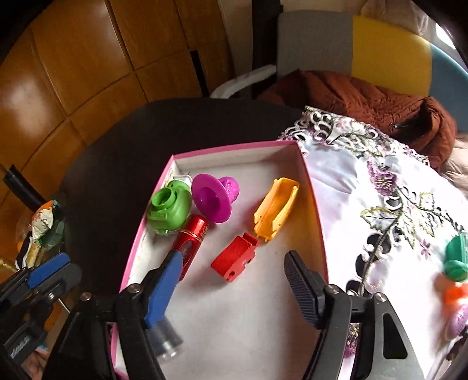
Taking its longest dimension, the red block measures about 4.5 centimetres.
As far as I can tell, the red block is 14.1 centimetres from the camera.
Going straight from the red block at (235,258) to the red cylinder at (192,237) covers 5.4 centimetres.
